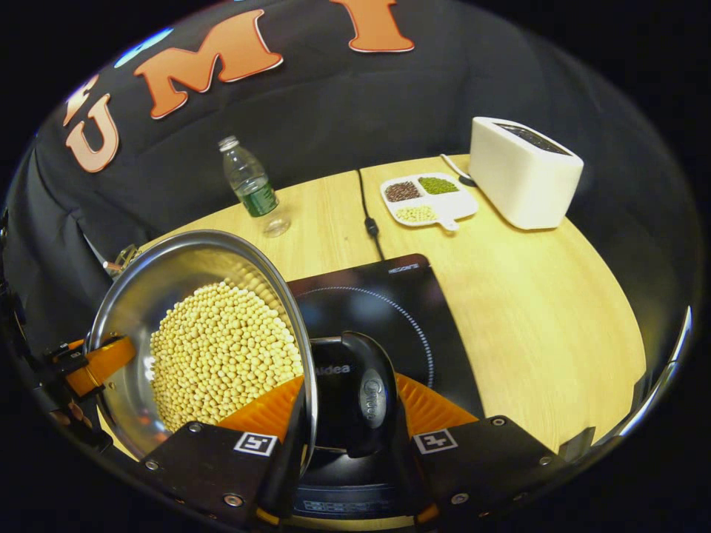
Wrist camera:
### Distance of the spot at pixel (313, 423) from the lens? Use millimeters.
86 millimeters

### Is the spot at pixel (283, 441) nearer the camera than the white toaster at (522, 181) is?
yes

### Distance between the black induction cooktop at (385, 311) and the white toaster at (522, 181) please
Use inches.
10.3 inches

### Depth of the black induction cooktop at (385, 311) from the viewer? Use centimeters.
21.7 centimeters

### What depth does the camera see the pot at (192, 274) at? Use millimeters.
185 millimeters

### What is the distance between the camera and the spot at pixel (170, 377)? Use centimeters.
15.3 centimeters

